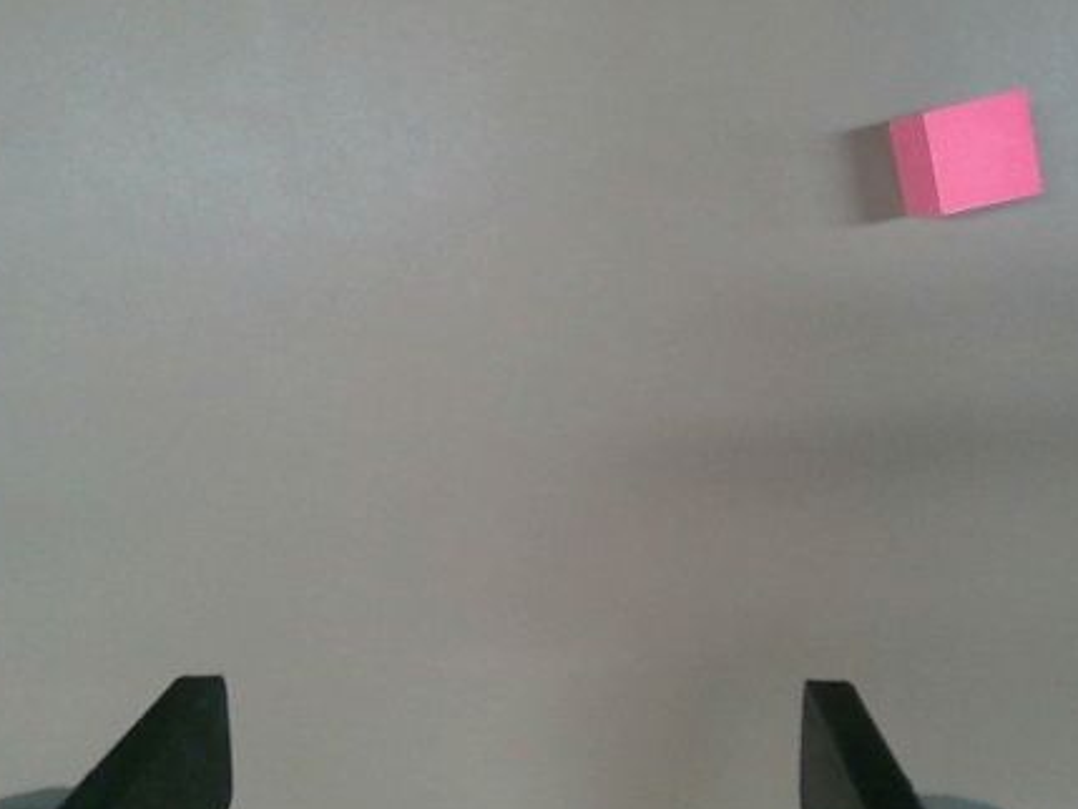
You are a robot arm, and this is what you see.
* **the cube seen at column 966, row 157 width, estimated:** 7.5 cm
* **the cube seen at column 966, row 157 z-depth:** 54.4 cm
